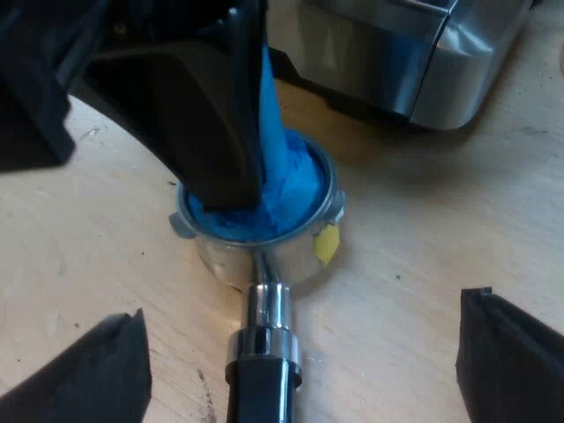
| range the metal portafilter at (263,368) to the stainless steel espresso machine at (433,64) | 13.8cm |
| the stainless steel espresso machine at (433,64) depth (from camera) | 22.0cm |
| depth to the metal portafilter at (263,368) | 17.4cm |
